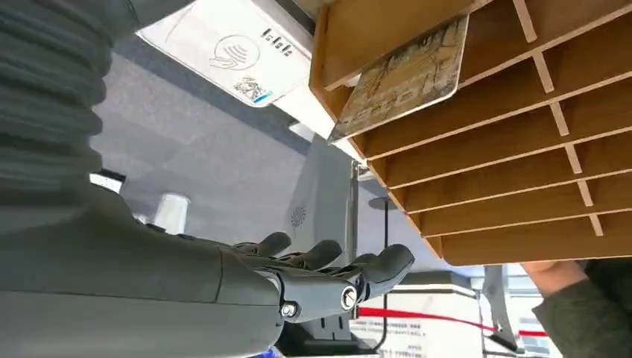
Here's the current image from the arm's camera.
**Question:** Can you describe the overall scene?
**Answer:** A dark robotic hand reaches in from the left beside a brown rack divided into compartments, with a patterned card sticking out of it. Behind them are a grey floor, white equipment or panels with printing, and a red strip. Part of a person's arm in a dark sleeve shows at the lower right.

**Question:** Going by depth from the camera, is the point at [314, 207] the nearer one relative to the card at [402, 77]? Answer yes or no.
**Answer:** no

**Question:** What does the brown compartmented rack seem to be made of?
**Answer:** Wood or wood-like board

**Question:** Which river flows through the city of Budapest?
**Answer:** The Danube flows through Budapest.

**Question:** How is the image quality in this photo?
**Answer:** The scene is lit well enough to make out the main objects, but the picture is a little soft and small print is hard to read.

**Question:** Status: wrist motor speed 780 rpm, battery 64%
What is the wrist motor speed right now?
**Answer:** 780 rpm

